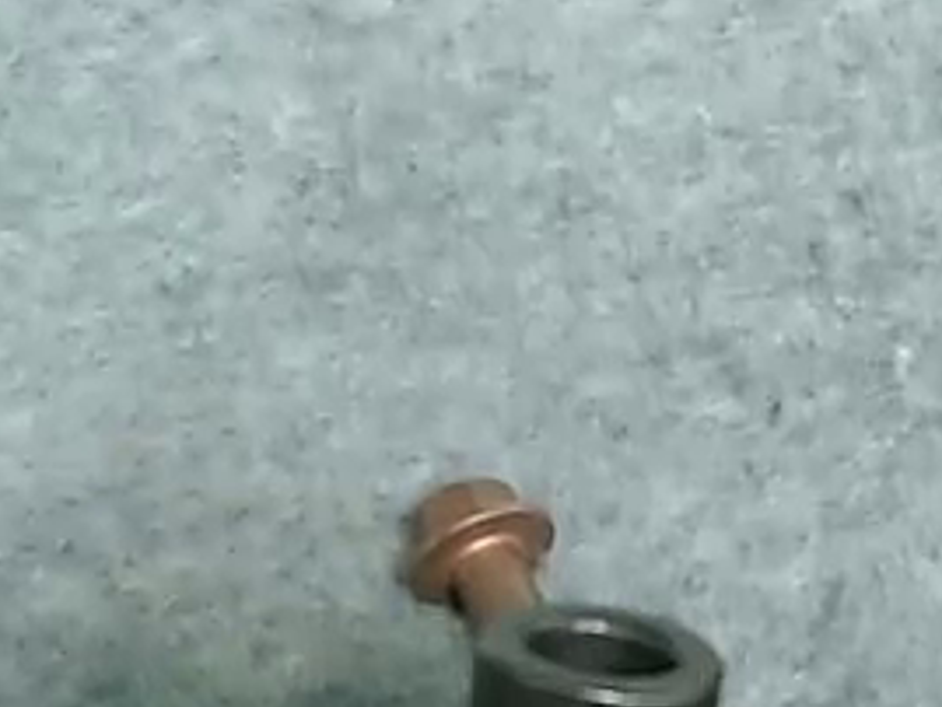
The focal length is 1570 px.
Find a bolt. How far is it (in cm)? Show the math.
Pixel: (478, 537)
Edges: (416, 511), (534, 586)
Apparent size = sqrt((534 - 416)^2 + (586 - 511)^2) = 140 px
Real size ≈ 1.9 cm
Depth = focal length * real size / apparent size = 1570 * 1.9 / 140 = 21.3 cm
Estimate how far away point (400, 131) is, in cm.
26.8
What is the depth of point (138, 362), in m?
0.248
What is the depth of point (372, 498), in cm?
22.6
